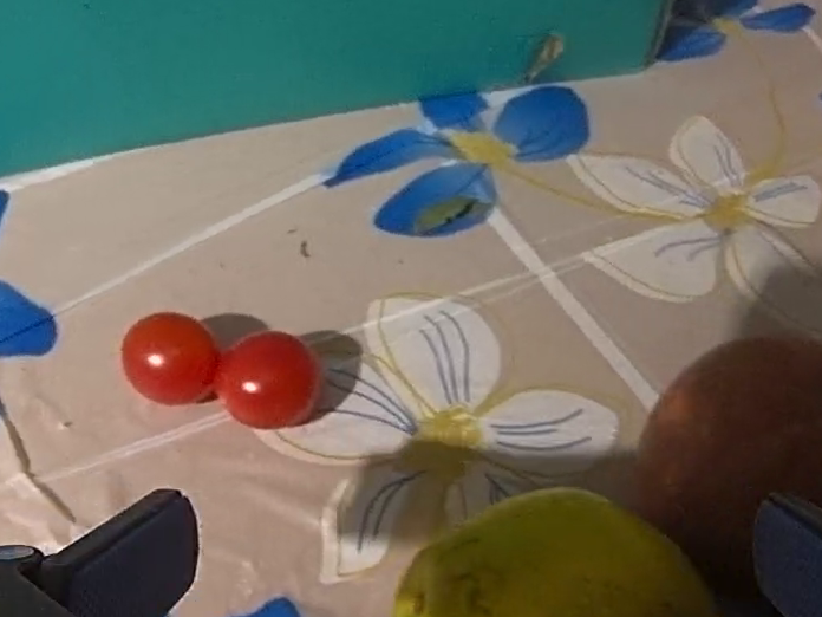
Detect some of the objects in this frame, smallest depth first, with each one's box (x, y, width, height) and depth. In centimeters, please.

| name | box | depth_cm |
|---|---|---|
| red cherry tomato | [215, 331, 109, 98] | 22.0 |
| red cherry tomato | [120, 312, 101, 93] | 22.2 |

